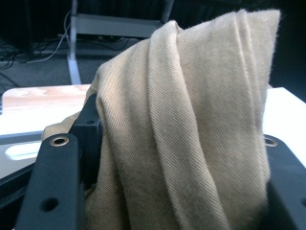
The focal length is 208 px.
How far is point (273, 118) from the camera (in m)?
0.529
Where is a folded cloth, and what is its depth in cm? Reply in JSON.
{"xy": [187, 134], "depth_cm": 6.4}
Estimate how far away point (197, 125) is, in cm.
6.7
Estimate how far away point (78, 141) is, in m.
0.078
